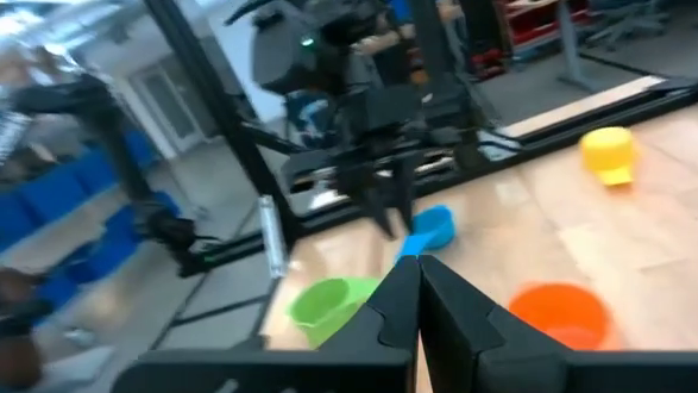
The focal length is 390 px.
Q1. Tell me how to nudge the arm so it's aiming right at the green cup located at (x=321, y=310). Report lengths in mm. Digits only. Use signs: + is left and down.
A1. (+80, +234)

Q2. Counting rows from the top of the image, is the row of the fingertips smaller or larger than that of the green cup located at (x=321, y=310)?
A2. smaller

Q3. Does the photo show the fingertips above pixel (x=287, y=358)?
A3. yes

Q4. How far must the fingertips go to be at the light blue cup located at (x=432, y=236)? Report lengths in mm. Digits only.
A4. 408

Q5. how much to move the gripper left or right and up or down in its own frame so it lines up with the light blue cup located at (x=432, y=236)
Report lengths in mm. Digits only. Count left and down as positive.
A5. (-62, +163)

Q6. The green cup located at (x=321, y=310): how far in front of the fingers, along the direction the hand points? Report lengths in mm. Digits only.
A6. 304

